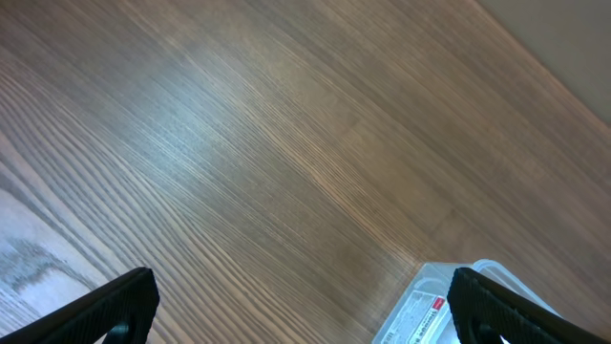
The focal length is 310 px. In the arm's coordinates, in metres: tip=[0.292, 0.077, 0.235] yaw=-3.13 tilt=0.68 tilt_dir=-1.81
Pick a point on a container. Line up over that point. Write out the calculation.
Container: pixel (418, 323)
Spot straight below the gripper: (259, 249)
Error right in the image ≈ 0.144 m
Error up in the image ≈ -0.065 m
Image right, in the arm's axes = (cos(yaw), sin(yaw)) = (cos(-3.13), sin(-3.13)) = (-1.000, -0.012)
Image up, in the arm's axes = (-sin(yaw), cos(yaw)) = (0.012, -1.000)
Move = error right × image right + error up × image up = 0.144 × (-1.000, -0.012) + (-0.065) × (0.012, -1.000) = (-0.145, 0.063) m
New position = tip + move = (0.292, 0.077) + (-0.145, 0.063) = (0.147, 0.140) m
Distance to move = √((-0.145)² + 0.063²) = 0.158 m
Lined up before moving (within 0.02 m)? 0.158 ≥ 0.02, so no
